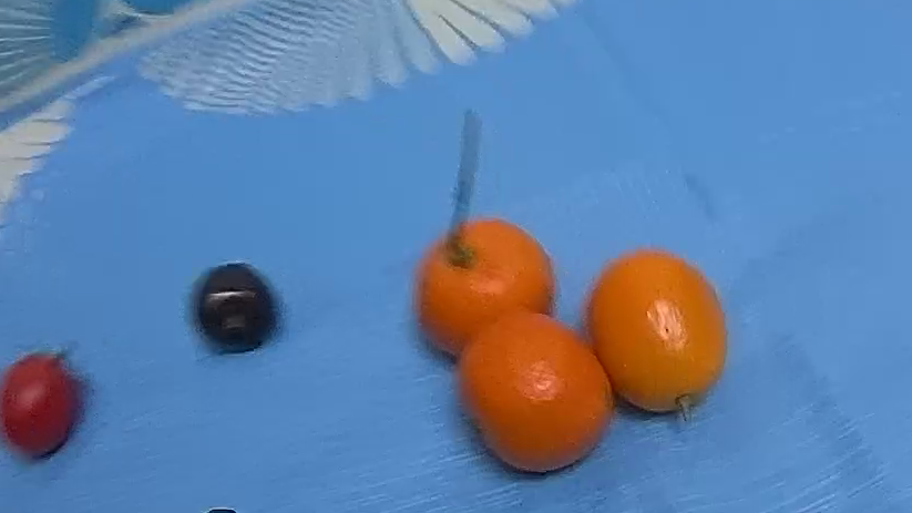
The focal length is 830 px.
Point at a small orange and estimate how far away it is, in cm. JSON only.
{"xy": [538, 397], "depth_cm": 18.3}
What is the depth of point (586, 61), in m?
0.298
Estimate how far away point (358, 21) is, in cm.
35.8
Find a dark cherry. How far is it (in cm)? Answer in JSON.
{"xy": [236, 307], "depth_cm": 23.5}
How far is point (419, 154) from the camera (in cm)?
28.4
